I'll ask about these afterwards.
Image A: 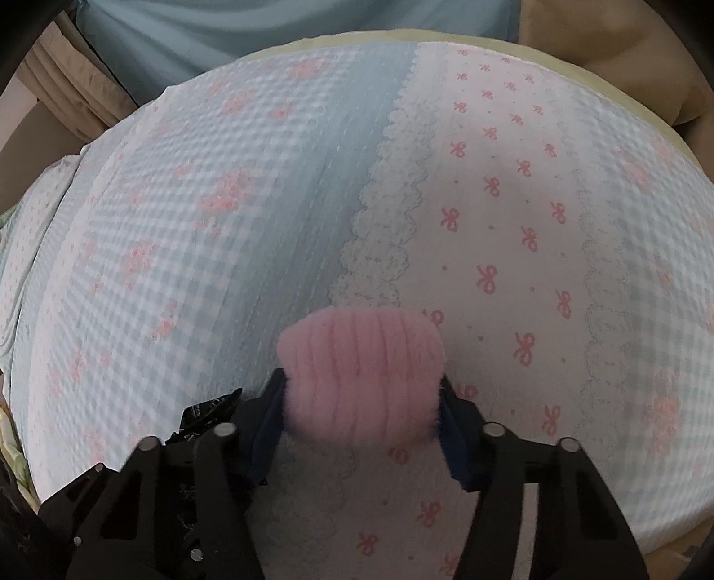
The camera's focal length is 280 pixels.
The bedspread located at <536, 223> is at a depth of 13 centimeters.
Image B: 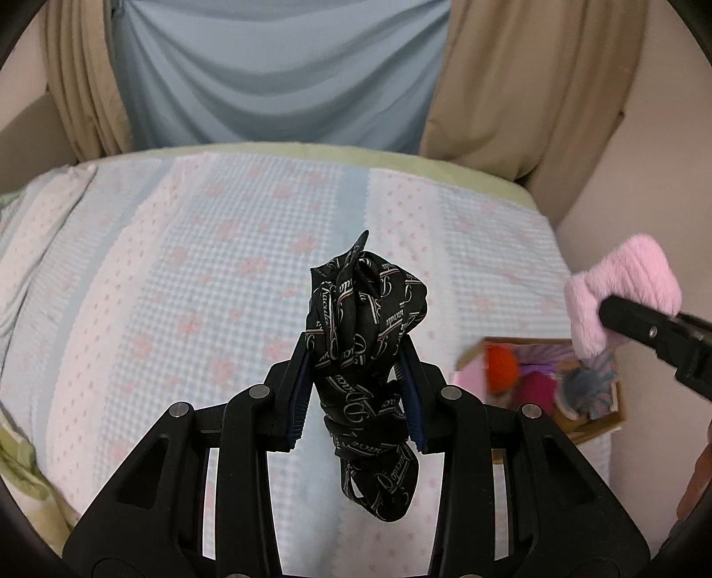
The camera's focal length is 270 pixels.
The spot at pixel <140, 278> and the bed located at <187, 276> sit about 10 centimeters from each other.
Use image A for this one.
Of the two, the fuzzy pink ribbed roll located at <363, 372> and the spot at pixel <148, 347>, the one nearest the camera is the fuzzy pink ribbed roll located at <363, 372>.
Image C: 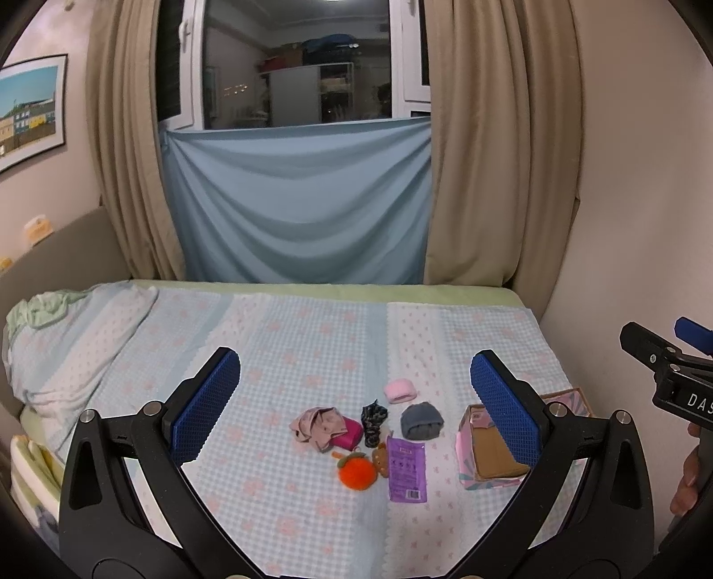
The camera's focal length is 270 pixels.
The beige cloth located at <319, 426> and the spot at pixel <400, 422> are 18 centimeters apart.
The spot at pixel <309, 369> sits 69 centimeters from the camera.
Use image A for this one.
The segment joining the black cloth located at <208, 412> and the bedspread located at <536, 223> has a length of 20 centimeters.
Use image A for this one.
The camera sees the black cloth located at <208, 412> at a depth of 12 centimeters.
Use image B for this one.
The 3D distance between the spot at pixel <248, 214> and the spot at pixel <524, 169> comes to 73 centimeters.
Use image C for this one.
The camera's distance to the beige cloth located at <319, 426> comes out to 48 centimeters.
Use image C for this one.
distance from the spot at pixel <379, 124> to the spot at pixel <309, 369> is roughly 89 centimeters
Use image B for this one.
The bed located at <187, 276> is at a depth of 37 centimeters.
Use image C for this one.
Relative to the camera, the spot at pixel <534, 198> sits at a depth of 77 centimeters.
